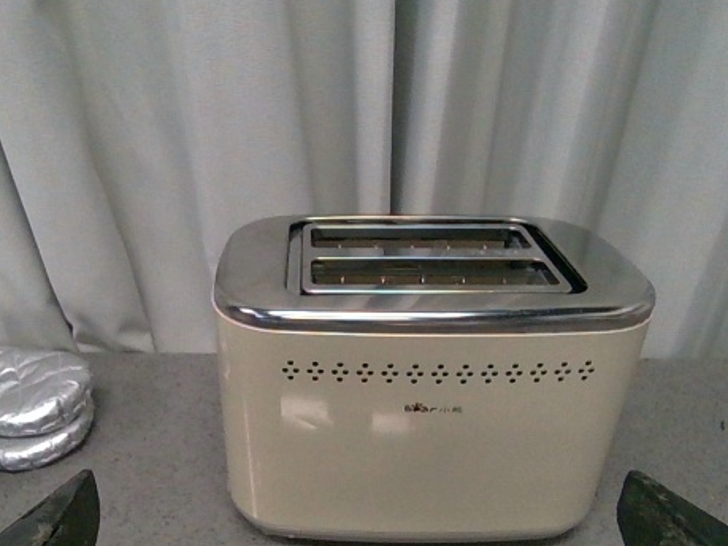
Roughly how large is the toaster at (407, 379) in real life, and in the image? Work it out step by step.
True span ≈ 23.4 cm
Edge pixels: (219, 379), (630, 379)
Apparent span = 630 - 219 = 411 px
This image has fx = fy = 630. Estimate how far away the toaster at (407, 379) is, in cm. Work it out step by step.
Distance from the camera = focal length * true span / apparent span = 630 * 23.4 / 411 = 35.9 cm
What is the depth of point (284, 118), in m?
0.516
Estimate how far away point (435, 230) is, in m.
0.435
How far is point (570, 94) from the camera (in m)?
0.516
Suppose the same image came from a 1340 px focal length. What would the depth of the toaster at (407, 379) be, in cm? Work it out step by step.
Distance from the camera = focal length * true span / apparent span = 1340 * 23.4 / 411 = 76.3 cm
